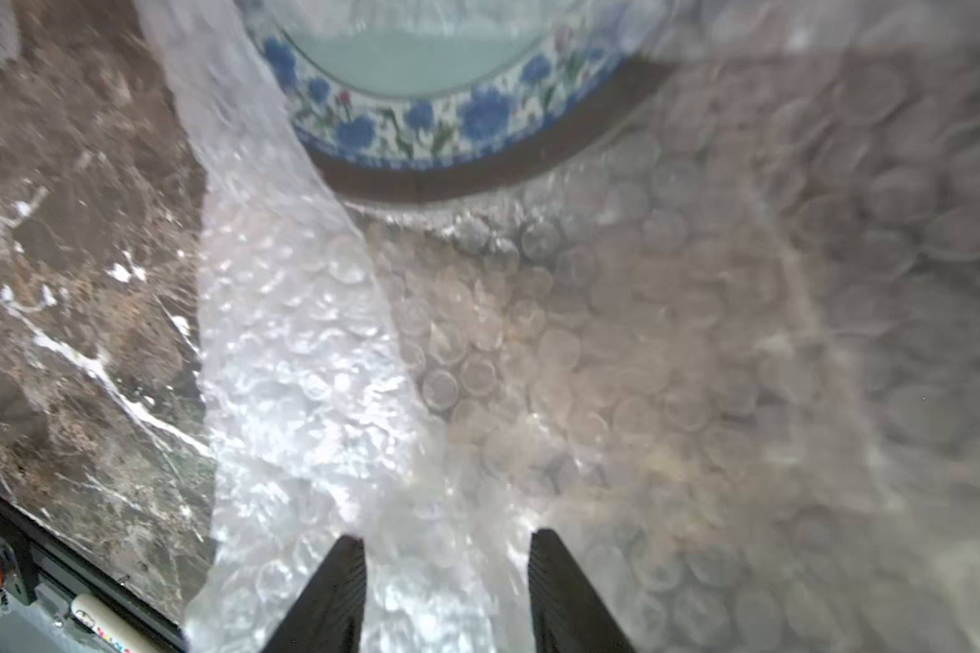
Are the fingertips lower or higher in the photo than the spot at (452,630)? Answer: Higher.
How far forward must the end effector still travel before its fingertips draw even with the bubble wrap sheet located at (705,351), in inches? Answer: 1.0 inches.
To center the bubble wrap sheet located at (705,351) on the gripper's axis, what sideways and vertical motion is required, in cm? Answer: 6.2 centimetres right, 3.5 centimetres up.
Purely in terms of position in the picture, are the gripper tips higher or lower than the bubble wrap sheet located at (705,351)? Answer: Lower.
